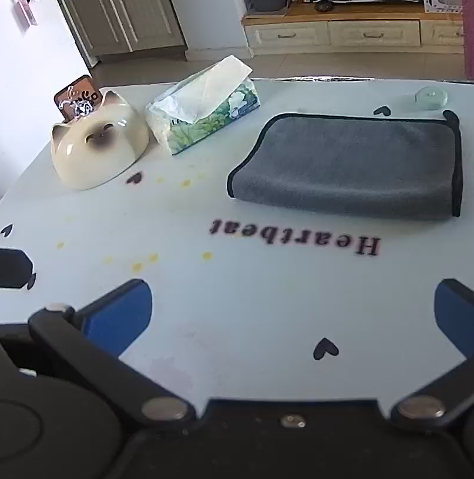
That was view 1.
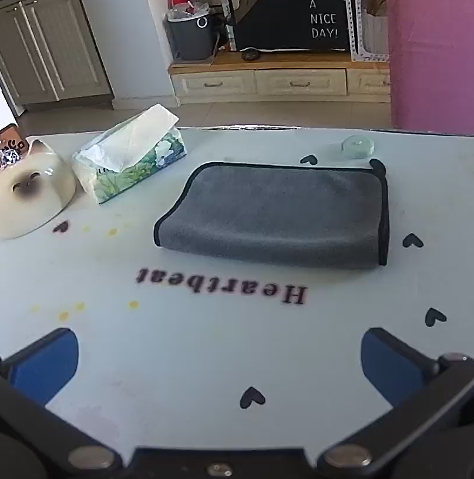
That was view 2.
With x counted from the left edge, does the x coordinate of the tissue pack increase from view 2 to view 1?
Yes
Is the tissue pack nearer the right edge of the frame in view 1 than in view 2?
Yes
